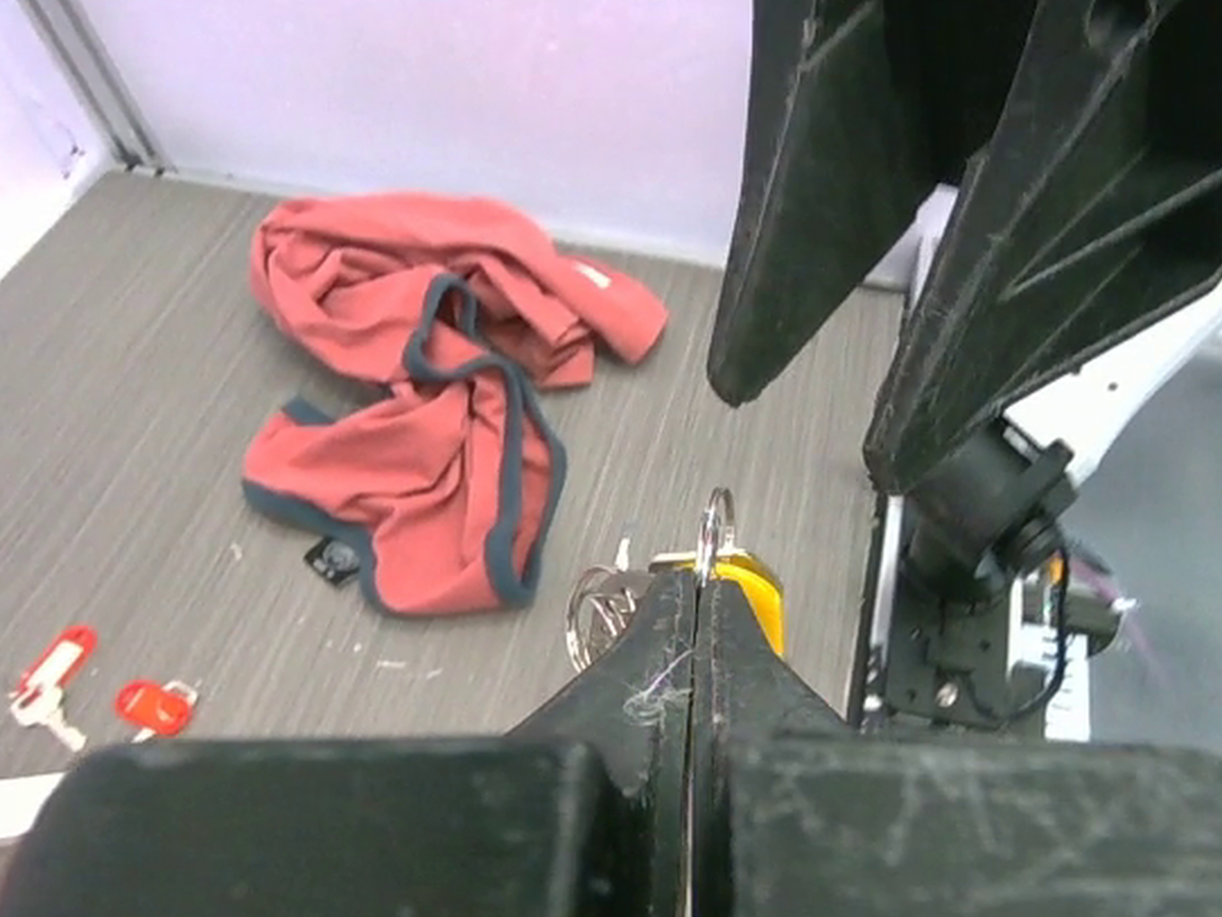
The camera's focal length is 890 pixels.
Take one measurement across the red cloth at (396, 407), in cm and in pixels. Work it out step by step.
Real size ≈ 26.4 cm
Edges: (333, 536), (498, 204)
Size in pixels = √((498 − 333)² + (536 − 204)²) = 371 px
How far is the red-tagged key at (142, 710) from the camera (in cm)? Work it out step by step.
Real size ≈ 4.5 cm
Edges: (116, 710), (193, 710)
Size in pixels = 193 − 116 = 77 px
Depth = focal length × real size / size in pixels = 890 × 4.5 / 77 = 52.0 cm
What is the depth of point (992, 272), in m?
0.14
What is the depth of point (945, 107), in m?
0.19
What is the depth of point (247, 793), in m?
0.03
